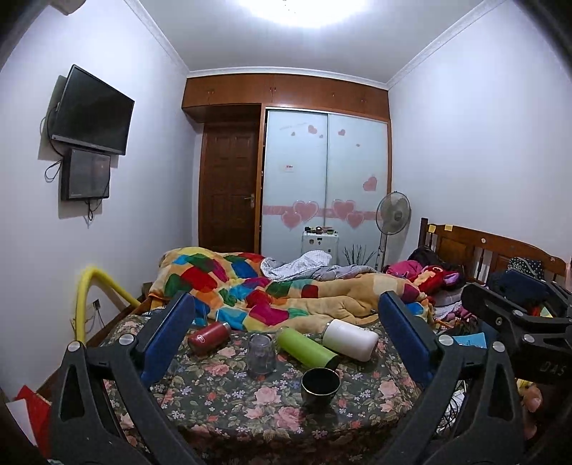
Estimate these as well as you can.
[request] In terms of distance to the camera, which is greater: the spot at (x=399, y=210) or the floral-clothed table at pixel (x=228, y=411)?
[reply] spot at (x=399, y=210)
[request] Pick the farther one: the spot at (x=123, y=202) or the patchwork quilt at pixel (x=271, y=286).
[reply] spot at (x=123, y=202)
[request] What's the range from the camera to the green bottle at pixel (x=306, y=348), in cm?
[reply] 46.3
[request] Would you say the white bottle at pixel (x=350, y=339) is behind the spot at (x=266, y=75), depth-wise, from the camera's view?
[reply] No.
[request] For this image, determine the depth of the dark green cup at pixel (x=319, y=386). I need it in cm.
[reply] 34.9
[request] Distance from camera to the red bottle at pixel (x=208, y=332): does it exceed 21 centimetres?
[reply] Yes.
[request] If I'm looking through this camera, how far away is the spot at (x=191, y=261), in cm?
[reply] 104.2
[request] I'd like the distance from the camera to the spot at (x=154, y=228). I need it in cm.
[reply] 192.0
